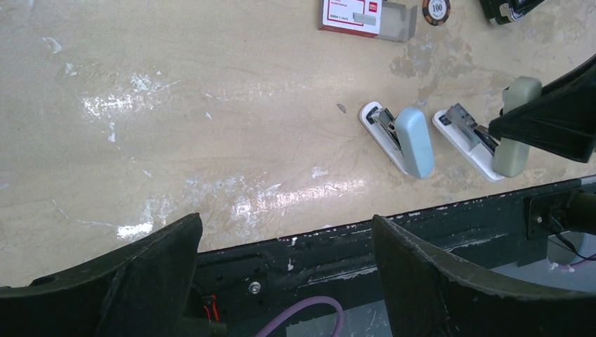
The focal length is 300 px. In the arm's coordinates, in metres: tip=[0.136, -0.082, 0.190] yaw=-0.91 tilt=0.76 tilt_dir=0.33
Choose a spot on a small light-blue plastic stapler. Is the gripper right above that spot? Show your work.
Small light-blue plastic stapler: at (414, 140)
Spot straight below the gripper: (241, 171)
Error right in the picture ≈ 0.165 m
Error up in the picture ≈ 0.034 m
Picture right, in the arm's axes = (cos(yaw), sin(yaw)) = (cos(-0.91), sin(-0.91)) = (0.614, -0.790)
Picture up, in the arm's axes = (-sin(yaw), cos(yaw)) = (0.790, 0.614)
Move = error right × picture right + error up × picture up = 0.165 × (0.614, -0.790) + 0.034 × (0.790, 0.614) = (0.128, -0.109) m
Goal = tip + move = (0.136, -0.082) + (0.128, -0.109) = (0.264, -0.191) m
Distance to move = √(0.128² + (-0.109)²) = 0.168 m
Lined up (within 0.02 m)? 0.168 ≥ 0.02, so no
